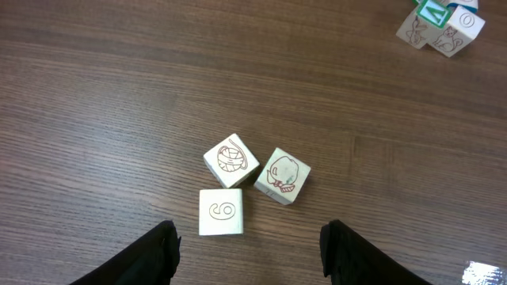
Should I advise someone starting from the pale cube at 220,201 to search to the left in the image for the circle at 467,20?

no

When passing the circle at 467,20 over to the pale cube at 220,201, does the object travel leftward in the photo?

yes

